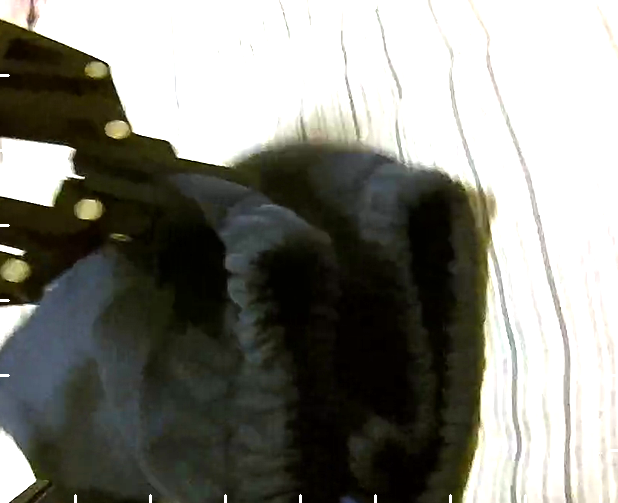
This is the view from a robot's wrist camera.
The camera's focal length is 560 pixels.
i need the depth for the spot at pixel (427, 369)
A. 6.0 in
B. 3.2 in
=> A
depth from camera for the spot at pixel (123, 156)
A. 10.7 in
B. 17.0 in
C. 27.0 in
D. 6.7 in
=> D
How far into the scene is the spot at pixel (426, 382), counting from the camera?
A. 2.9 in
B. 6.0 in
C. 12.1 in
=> B
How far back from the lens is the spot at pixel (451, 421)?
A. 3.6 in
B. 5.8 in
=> B
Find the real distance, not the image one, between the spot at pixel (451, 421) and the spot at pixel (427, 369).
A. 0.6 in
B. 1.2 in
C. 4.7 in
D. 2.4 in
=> A
